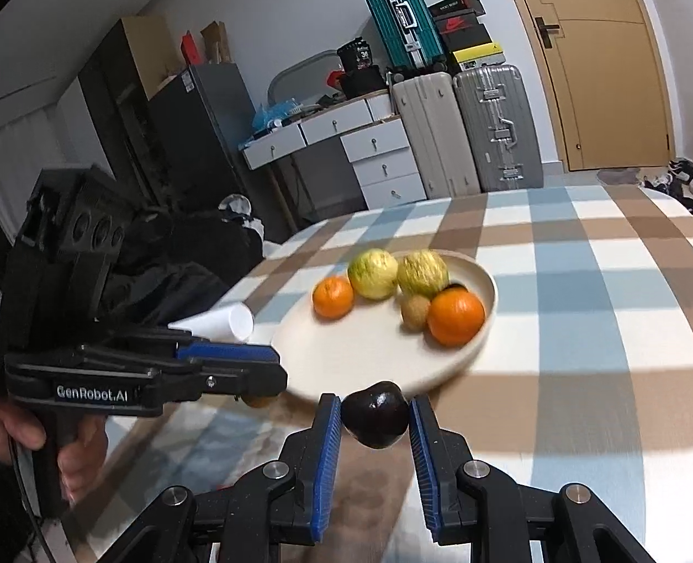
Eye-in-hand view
> Which one is farther, camera-wise: the surface at (192, 171) or the surface at (529, 255)? Answer in JSON.
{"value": "surface at (192, 171)"}
> How far is the surface at (421, 404) from where the picture was taken in centimetres? Answer in JSON.
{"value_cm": 10.4}
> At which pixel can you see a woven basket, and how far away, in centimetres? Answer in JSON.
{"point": null, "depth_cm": null}
